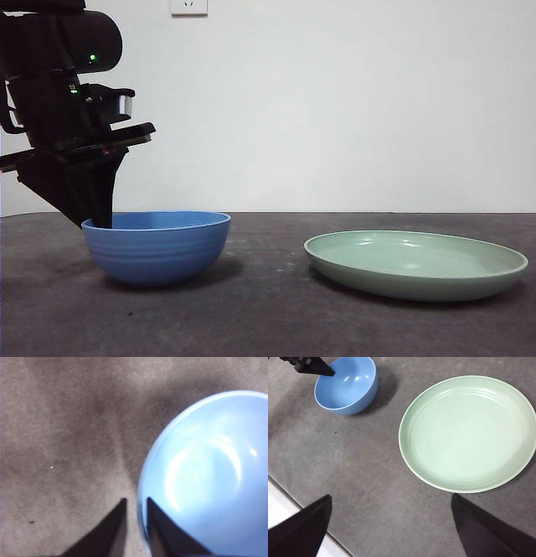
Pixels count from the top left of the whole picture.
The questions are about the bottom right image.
State the lateral offset of the bowl at pixel [348, 384] with respect to the gripper tips. Answer in inches.
Answer: 3.8 inches to the left.
Sideways, where's the plate at pixel [469, 433] compared to the fingertips? Answer in inches.
Answer: 4.9 inches to the right.
